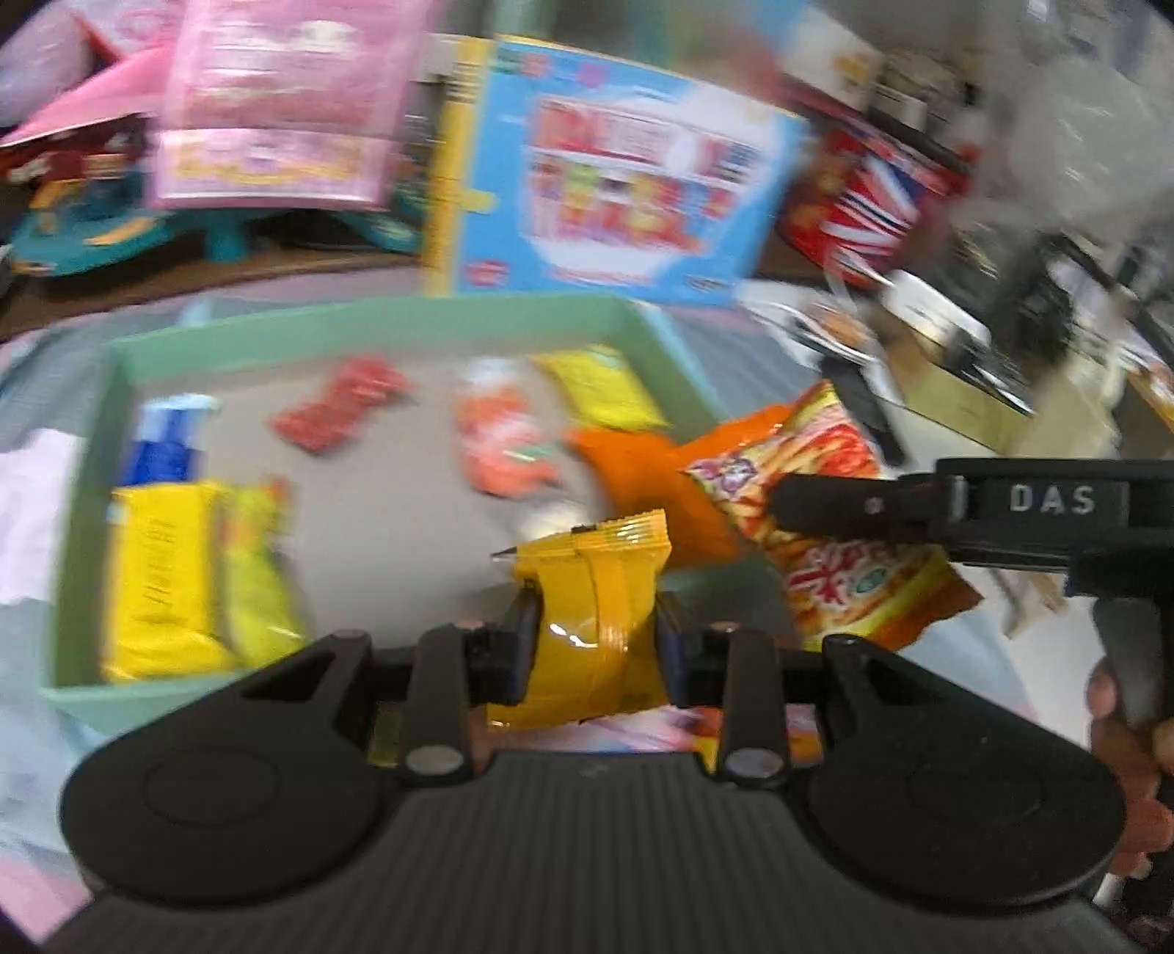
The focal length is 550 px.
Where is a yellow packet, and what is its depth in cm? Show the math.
Location: (596, 577)
Edge pixels: (577, 721), (581, 531)
Span in the image = √((581 − 577)² + (721 − 531)²) = 190 px
True span ≈ 5.1 cm
Distance = focal length × true span ÷ span in the image = 550 × 5.1 ÷ 190 = 14.8 cm
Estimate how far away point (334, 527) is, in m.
0.277
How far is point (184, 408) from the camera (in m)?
0.282
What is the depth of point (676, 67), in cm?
62.9
